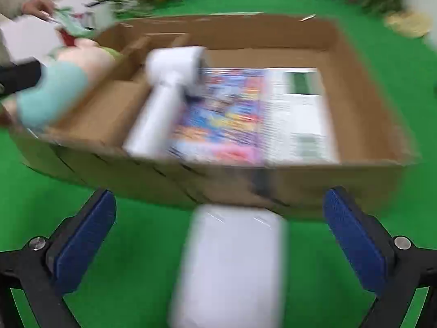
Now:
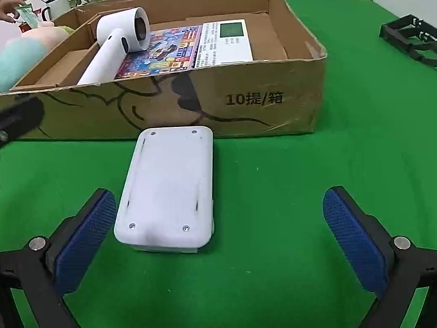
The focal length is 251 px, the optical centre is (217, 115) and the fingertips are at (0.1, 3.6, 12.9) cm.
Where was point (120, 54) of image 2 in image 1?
[176, 105]
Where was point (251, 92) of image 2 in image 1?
[329, 188]
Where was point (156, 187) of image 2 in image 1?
[219, 285]
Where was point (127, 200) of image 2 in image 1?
[191, 298]
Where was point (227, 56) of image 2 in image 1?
[299, 124]
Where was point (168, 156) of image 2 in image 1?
[233, 249]
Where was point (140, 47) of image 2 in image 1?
[197, 92]
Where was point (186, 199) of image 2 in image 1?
[252, 302]
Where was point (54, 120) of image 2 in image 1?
[95, 172]
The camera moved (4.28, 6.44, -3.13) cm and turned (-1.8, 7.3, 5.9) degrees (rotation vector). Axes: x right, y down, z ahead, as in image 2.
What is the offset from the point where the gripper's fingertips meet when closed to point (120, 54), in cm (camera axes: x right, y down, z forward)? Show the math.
In image 1: (176, 105)
Lens distortion: too large to triangulate
Depth ~ 29.3 cm
Right of the camera ~ -12.3 cm
Down from the camera ~ -7.7 cm
Offset = (right, down, depth) - fingertips = (-12.3, -7.7, 29.3) - (0.1, 3.6, 12.9) = (-12.4, -11.3, 16.4) cm
Is that point where the fingertips would close? no
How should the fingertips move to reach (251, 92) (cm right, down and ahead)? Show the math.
In image 1: (329, 188)
Lens distortion: significant, but it mostly cancels in the depth
Corrected for the turn = (329, 188) rotated by (1.8, -7.3, -5.9) degrees = (298, 167)
Parallax in y = 167 - 92 = 75 px
Pixels from centre = 167 - 115 = 52 px
Depth = (focal length * move down - pixels from centre * move ahead) / parallax = (251 * 6.44 - 52 * (-3.13)) / 75 = (1616.44 - (-162.76)) / 75 = 1779.2 / 75 = 23.7 cm
Right of the camera = (x - centre x) * depth / focal length = (251 - 217) * 23.7 / 251 = 3.2 cm
Down from the camera = (y - centre y) * depth / focal length = (92 - 115) * 23.7 / 251 = -2.2 cm
Offset = (right, down, depth) - fingertips = (3.2, -2.2, 23.7) - (0.1, 3.6, 12.9) = (3.1, -5.8, 10.8) cm
Is that point where the fingertips would close? no
